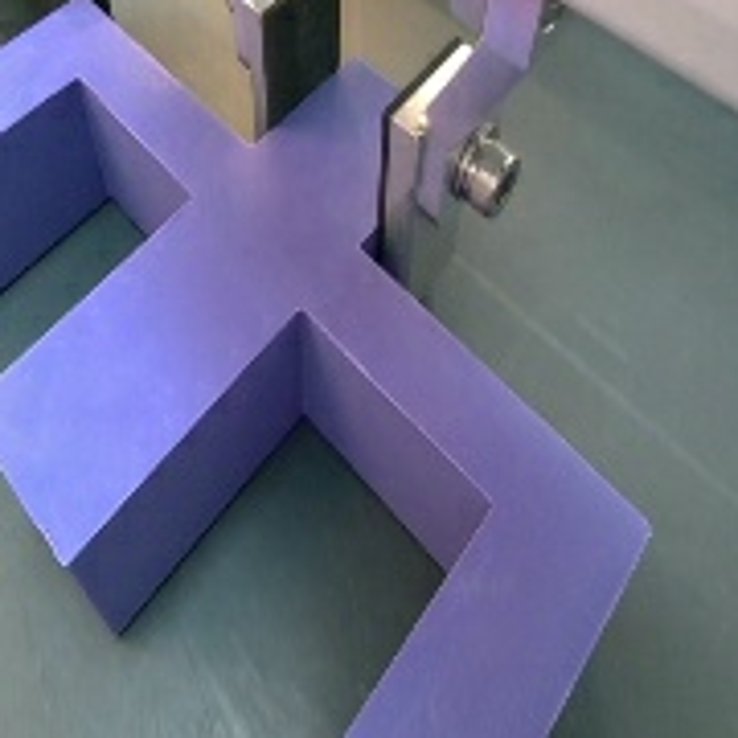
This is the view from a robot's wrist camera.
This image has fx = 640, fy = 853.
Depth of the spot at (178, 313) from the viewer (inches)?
Approx. 4.8 inches
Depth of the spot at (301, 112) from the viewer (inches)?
Approx. 5.9 inches
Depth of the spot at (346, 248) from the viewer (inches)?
Approx. 5.2 inches
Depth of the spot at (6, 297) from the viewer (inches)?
Approx. 6.1 inches
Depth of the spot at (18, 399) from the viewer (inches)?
Approx. 4.4 inches
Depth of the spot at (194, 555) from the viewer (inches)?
Approx. 5.1 inches
